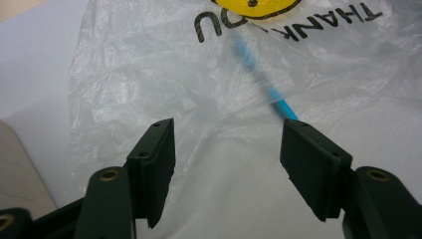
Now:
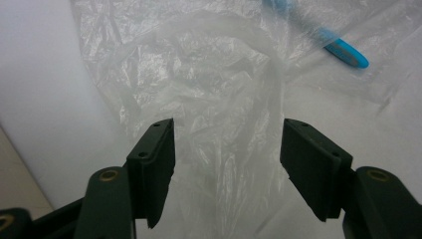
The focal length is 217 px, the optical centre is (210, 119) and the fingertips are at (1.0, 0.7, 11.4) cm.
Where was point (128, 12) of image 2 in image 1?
[116, 44]
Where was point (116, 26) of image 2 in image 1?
[104, 53]
